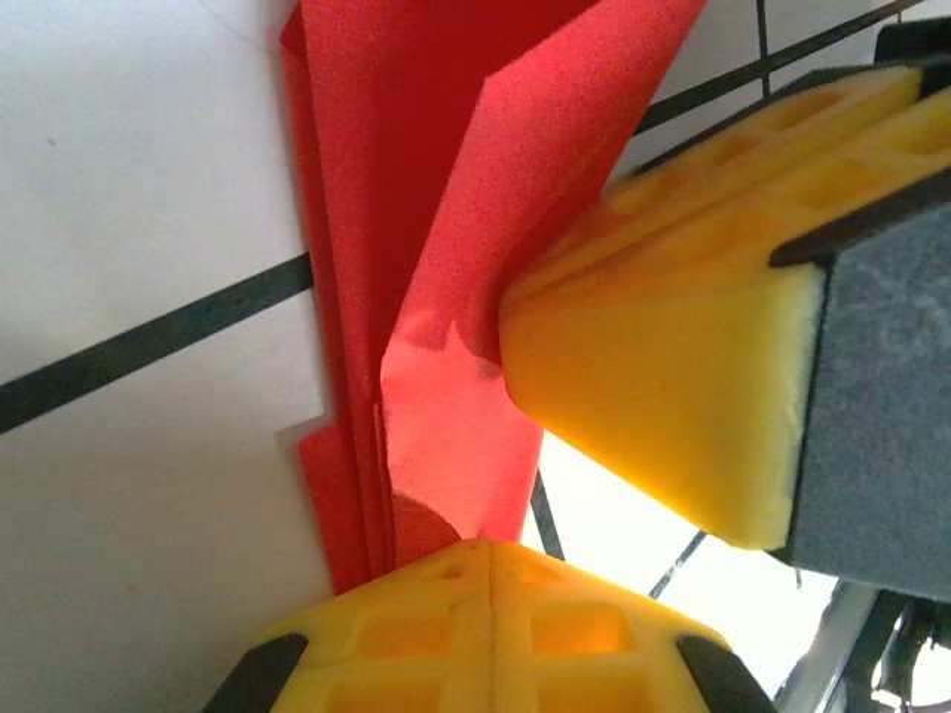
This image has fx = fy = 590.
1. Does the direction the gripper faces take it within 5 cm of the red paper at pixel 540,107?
No.
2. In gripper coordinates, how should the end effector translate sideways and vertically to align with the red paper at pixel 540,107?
Right: 0.7 cm, up: 6.8 cm.
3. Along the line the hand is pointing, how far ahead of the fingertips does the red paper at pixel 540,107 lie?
1.3 cm.
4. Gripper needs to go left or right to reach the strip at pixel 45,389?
Left.
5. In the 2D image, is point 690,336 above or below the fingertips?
Above.
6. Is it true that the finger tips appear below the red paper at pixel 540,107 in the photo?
Yes.
